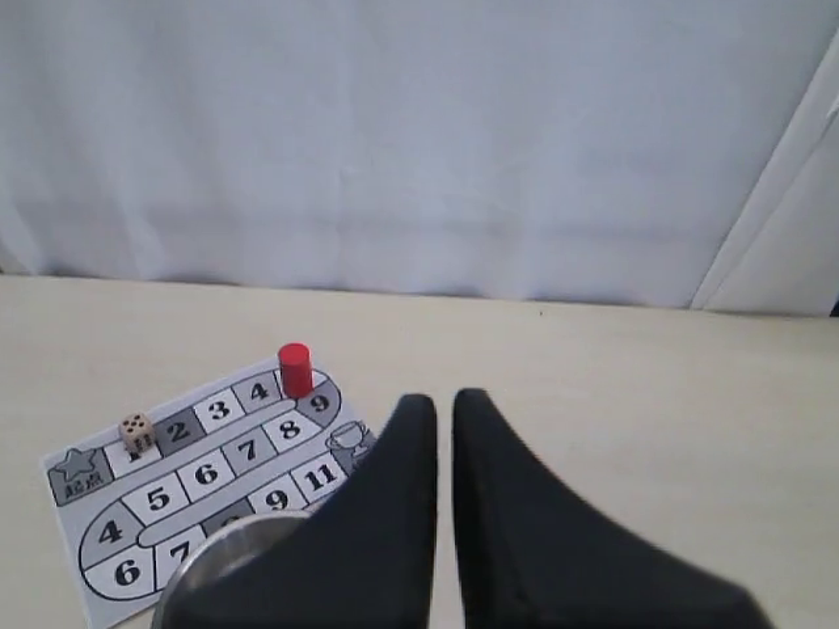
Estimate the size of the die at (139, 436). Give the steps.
True size ≈ 3.9 cm
Edges: (129, 416), (146, 450)
Apparent size = √((146 − 129)² + (450 − 416)²) = 38 px
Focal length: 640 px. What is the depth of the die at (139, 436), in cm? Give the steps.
Distance from the camera = focal length × true size / apparent size = 640 × 3.9 / 38 = 65.7 cm
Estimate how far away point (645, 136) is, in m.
0.71
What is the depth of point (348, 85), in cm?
68.0
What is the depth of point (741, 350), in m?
0.81
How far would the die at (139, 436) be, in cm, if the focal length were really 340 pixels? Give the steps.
Distance from the camera = focal length × true size / apparent size = 340 × 3.9 / 38 = 34.9 cm
